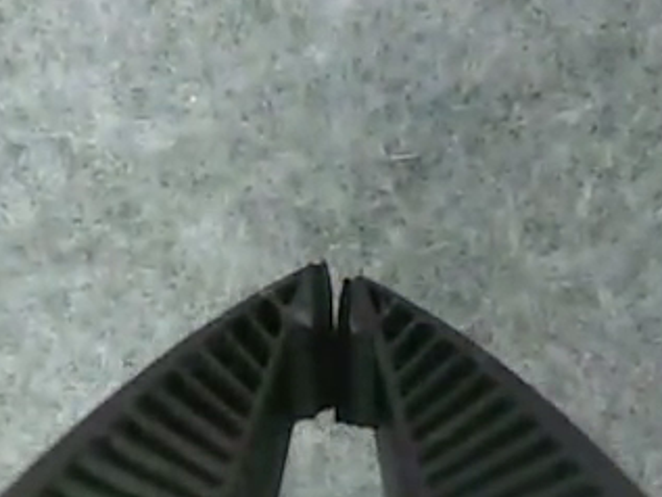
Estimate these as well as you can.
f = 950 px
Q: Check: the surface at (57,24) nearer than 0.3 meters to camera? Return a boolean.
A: True
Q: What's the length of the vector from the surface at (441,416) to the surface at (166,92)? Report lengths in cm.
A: They're about 7.9 centimeters apart.
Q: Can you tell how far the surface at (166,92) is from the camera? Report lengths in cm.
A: About 15.9 centimeters.
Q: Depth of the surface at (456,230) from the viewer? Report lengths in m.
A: Somewhere near 0.159 meters.
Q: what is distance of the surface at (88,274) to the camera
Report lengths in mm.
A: Estimated at 161 millimeters.
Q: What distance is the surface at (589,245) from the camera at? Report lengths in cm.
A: Its depth is about 15.9 centimeters.
